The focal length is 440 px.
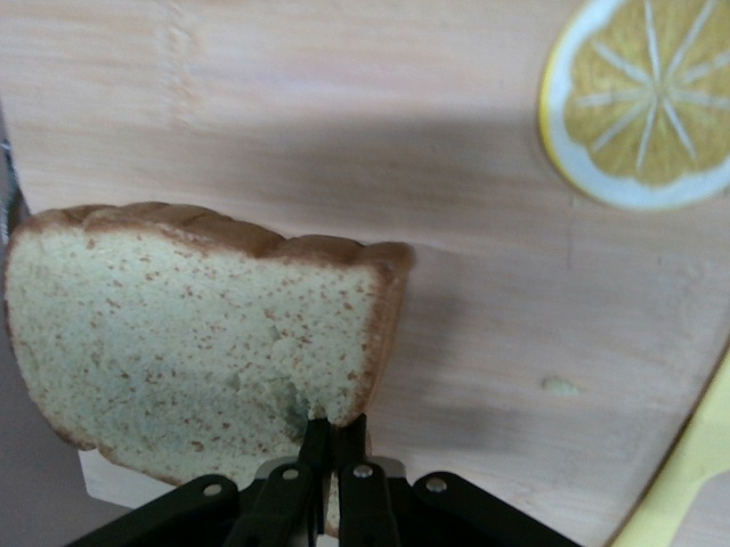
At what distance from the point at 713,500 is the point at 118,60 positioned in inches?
9.61

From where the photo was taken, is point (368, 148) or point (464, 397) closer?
point (368, 148)

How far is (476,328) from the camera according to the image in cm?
14.5

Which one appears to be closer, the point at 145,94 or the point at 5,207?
the point at 145,94

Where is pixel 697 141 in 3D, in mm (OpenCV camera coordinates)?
(85, -34, 112)

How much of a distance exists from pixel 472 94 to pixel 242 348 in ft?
0.333

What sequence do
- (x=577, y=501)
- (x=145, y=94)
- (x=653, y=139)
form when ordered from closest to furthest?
1. (x=653, y=139)
2. (x=145, y=94)
3. (x=577, y=501)

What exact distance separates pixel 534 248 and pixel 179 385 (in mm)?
124

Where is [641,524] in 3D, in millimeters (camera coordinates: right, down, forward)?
(99, 90, 157)

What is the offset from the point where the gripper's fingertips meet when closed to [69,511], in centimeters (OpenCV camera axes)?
(-15.3, 7.0, 7.6)

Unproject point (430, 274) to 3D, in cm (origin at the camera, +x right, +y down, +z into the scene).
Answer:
(2.0, 0.0, 14.2)

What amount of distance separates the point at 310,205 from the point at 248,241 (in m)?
0.023

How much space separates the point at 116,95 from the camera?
0.141 meters

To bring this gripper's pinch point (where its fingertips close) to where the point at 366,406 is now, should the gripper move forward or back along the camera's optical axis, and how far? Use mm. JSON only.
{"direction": "back", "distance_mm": 23}

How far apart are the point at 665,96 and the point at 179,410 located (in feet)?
0.571

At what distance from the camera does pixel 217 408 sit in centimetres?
15.0

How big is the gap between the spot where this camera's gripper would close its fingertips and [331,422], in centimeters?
2.5

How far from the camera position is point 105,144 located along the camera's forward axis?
0.149 m

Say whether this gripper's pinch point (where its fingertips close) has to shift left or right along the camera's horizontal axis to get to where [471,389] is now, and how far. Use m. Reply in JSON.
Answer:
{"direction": "right", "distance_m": 0.047}

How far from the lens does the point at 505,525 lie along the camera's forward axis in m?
0.093

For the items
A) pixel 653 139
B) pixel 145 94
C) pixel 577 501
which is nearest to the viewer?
pixel 653 139

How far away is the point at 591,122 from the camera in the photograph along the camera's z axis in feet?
0.379

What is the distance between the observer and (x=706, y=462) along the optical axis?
14.4 cm

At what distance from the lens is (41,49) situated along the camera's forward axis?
14.1 cm

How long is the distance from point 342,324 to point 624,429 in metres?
0.103

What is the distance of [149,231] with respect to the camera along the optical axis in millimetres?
133

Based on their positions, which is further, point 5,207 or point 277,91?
point 5,207
